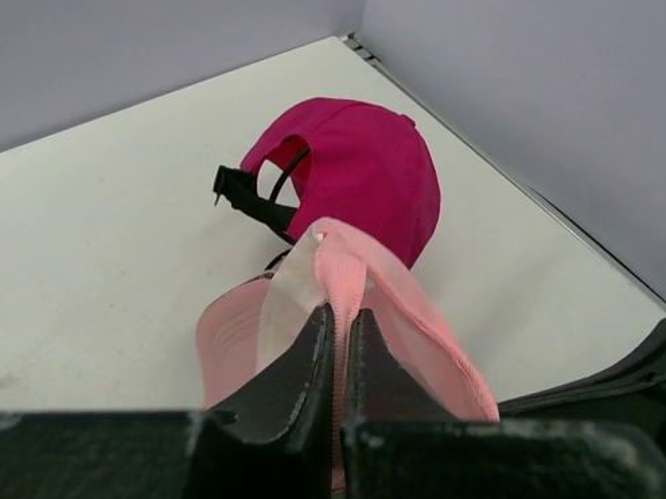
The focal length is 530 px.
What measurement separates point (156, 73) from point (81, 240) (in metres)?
0.248

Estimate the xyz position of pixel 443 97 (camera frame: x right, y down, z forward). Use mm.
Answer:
(176, -241, 833)

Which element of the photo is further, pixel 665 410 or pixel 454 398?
pixel 665 410

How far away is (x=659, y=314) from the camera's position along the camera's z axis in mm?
635

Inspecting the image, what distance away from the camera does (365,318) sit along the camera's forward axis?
13.1 cm

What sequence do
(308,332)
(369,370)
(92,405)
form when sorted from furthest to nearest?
(92,405), (308,332), (369,370)

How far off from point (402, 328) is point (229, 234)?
44.5 cm

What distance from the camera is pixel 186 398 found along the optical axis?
1.609 ft

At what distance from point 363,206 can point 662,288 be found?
1.817 ft

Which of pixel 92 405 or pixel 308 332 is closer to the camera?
pixel 308 332

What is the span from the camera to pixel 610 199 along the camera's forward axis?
0.698 m

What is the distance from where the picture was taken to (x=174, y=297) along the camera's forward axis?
0.547 m

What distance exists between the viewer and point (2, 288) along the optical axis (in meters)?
0.526

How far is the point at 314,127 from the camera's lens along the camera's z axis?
371mm

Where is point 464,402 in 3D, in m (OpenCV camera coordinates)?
(0.044, 0.051, 0.173)

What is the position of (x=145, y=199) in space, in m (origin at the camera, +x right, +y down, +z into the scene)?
(-0.210, -0.056, 0.612)

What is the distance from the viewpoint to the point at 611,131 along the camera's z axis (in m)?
0.652

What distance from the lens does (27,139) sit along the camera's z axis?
635mm

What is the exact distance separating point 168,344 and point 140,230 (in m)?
0.141

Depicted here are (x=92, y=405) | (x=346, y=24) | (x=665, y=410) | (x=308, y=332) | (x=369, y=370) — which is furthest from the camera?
(x=346, y=24)

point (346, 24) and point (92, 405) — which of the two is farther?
point (346, 24)

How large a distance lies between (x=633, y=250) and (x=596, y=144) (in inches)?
6.34
